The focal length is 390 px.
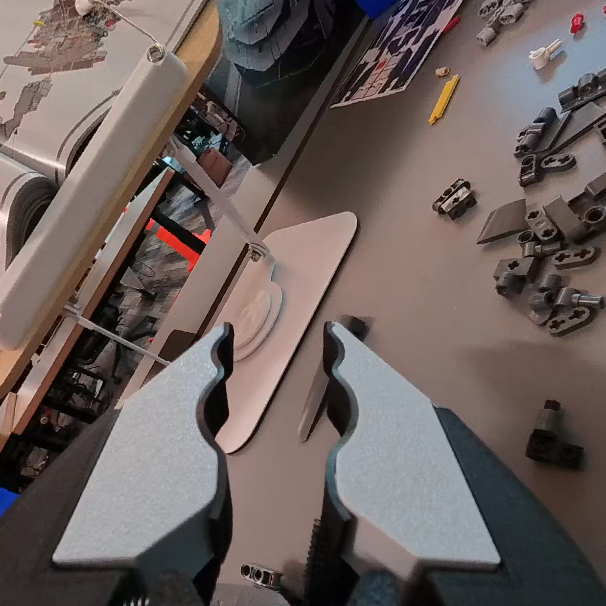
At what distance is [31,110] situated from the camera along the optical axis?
26.1cm

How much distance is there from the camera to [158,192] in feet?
5.591

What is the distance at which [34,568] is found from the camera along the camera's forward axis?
0.171 feet

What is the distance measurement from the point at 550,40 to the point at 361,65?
288 millimetres

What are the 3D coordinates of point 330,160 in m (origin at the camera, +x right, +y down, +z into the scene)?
(0.027, -0.145, 0.461)

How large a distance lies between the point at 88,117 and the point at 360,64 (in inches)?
15.55

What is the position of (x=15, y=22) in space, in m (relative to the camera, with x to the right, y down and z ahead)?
(-0.202, -0.190, 0.301)

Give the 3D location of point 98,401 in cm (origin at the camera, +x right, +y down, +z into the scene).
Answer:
(-190.5, 94.1, 345.0)

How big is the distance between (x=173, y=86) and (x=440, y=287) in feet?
0.696

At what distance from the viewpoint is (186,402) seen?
90 mm

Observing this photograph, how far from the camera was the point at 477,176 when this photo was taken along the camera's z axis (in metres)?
0.269

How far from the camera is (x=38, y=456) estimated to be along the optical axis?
3433 millimetres

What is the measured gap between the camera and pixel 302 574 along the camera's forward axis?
18.2 cm

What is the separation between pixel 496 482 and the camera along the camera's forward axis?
0.237 ft

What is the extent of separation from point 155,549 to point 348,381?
0.197 feet

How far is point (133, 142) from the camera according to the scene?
264 millimetres
